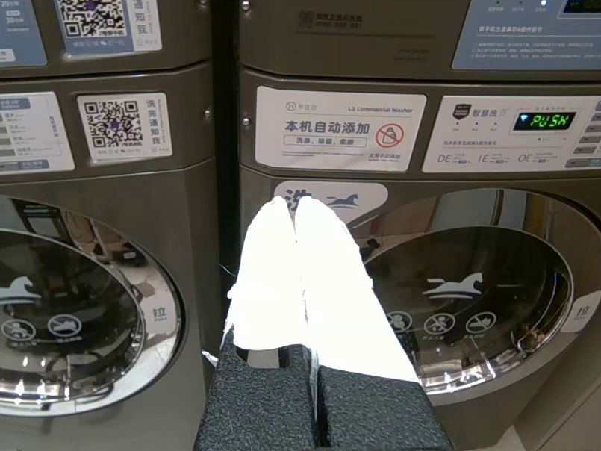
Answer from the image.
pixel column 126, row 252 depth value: 70 cm
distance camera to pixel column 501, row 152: 63 cm
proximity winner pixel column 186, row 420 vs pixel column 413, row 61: pixel column 413, row 61
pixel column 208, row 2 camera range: 52 cm
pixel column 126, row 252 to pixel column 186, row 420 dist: 54 cm
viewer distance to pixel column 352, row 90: 56 cm
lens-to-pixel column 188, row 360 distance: 91 cm
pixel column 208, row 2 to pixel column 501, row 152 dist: 40 cm
